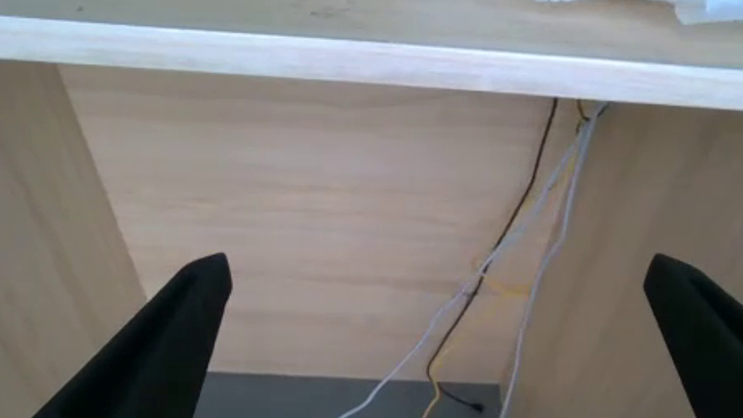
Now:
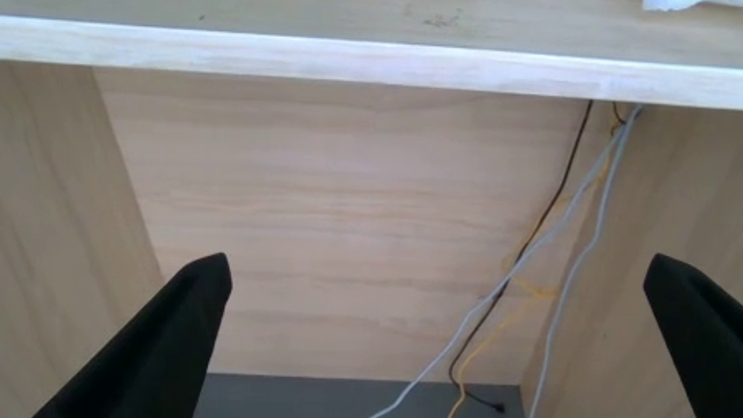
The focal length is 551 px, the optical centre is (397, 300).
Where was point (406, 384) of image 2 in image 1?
[378, 382]
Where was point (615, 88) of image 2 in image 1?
[514, 80]
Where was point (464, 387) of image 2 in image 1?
[440, 385]
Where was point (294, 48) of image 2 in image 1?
[189, 40]
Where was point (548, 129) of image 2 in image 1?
[516, 126]
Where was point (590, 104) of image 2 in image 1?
[555, 101]
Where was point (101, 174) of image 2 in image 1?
[68, 171]
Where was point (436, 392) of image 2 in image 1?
[411, 390]
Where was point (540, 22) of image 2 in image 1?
[438, 14]
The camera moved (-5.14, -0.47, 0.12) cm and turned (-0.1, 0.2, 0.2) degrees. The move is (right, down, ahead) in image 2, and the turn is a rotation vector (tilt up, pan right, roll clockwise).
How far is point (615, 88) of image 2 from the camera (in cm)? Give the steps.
Same point in image 1: (514, 80)
Lens distortion: small
Without the rotation = (514, 80) rotated by (0.1, -0.2, -0.2) degrees = (511, 79)
Shift in x = 511 - 615 = -104 px
Pixels from centre = 511 - 397 = 114 px
Depth = (focal length * move right - pixels from centre * move ahead) / shift = (551 * (-5.14) - 114 * 0.12) / (-104) = (-2832.14 - 13.68) / (-104) = -2845.82 / (-104) = 27.4 cm
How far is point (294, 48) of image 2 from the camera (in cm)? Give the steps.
Same point in image 1: (189, 40)
Lens distortion: small
Without the rotation = (189, 40) rotated by (0.1, -0.2, -0.2) degrees = (186, 39)
Shift in x = 186 - 294 = -108 px
Pixels from centre = 186 - 397 = -211 px
Depth = (focal length * move right - pixels from centre * move ahead) / shift = (551 * (-5.14) - (-211) * 0.12) / (-108) = (-2832.14 - (-25.32)) / (-108) = -2806.82 / (-108) = 26.0 cm
